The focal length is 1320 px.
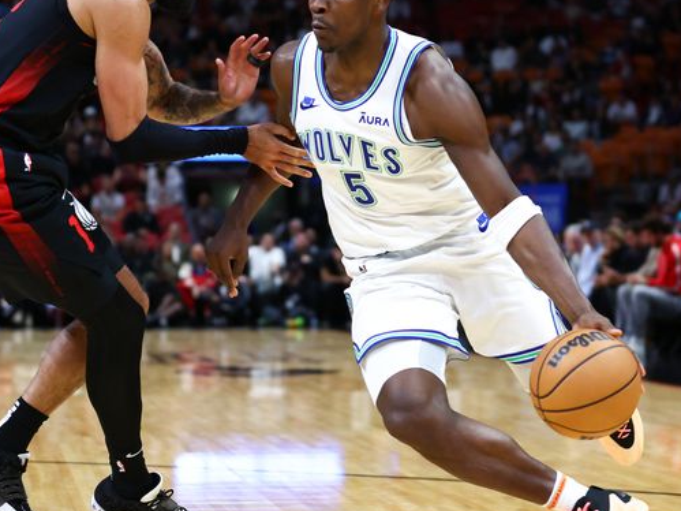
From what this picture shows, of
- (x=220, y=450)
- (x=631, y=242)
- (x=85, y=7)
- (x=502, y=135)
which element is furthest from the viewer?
(x=502, y=135)

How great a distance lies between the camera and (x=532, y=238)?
378cm

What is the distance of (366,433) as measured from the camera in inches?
289

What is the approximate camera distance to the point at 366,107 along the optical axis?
13.7ft

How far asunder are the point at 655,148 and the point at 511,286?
1651cm

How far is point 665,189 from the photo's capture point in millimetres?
18674

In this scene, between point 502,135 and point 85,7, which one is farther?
point 502,135

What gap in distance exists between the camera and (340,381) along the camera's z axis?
10.3m

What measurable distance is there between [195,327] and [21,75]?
1311cm

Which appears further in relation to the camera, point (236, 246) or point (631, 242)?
point (631, 242)

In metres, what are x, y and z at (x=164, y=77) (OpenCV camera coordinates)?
(-0.62, -0.63, 4.63)

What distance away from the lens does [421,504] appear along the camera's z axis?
5.19 metres

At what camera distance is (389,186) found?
4273 millimetres

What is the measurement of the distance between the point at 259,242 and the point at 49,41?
46.1 ft

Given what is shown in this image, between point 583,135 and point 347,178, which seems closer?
point 347,178

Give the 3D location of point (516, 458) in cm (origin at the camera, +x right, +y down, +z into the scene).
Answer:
(53, 61, 400)

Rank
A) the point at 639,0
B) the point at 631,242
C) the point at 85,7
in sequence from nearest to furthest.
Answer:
the point at 85,7 → the point at 631,242 → the point at 639,0

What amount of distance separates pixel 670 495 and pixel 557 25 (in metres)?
19.3

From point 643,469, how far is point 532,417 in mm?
1971

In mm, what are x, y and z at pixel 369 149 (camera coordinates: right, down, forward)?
(91, -337, 4212)

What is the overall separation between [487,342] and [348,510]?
3.62 feet

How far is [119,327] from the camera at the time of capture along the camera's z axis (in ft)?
13.5

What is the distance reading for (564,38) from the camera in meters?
23.2
